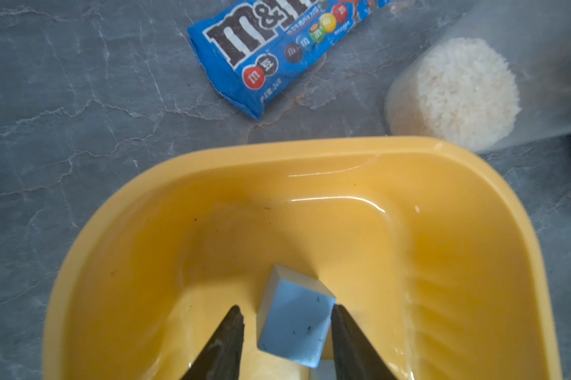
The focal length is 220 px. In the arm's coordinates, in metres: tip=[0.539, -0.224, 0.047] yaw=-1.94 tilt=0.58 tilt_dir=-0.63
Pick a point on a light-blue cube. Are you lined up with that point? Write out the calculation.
Light-blue cube: pixel (294, 315)
Where the gripper would land: (285, 306)
Gap right in the image ≈ 0.004 m
Gap up in the image ≈ -0.004 m
Image right, in the arm's axes = (cos(yaw), sin(yaw)) = (cos(-1.94), sin(-1.94)) = (-0.361, -0.933)
Image up, in the arm's axes = (-sin(yaw), cos(yaw)) = (0.933, -0.361)
Move = gap right × image right + gap up × image up = 0.004 × (-0.361, -0.933) + (-0.004) × (0.933, -0.361) = (-0.005, -0.002) m
Target = tip + move = (0.539, -0.224) + (-0.005, -0.002) = (0.534, -0.226) m
Length of the move = √((-0.005)² + (-0.002)²) = 0.005 m
Lined up (within 0.02 m)? 0.005 < 0.02, so yes
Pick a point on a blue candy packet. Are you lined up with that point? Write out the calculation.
Blue candy packet: pixel (257, 45)
Where the gripper would land: (285, 306)
Gap right in the image ≈ -0.013 m
Gap up in the image ≈ 0.128 m
Image right, in the arm's axes = (cos(yaw), sin(yaw)) = (cos(-1.94), sin(-1.94)) = (-0.361, -0.933)
Image up, in the arm's axes = (-sin(yaw), cos(yaw)) = (0.933, -0.361)
Move = gap right × image right + gap up × image up = -0.013 × (-0.361, -0.933) + 0.128 × (0.933, -0.361) = (0.124, -0.034) m
Target = tip + move = (0.539, -0.224) + (0.124, -0.034) = (0.663, -0.258) m
Length of the move = √(0.124² + (-0.034)²) = 0.129 m
Lined up (within 0.02 m)? 0.129 ≥ 0.02, so no
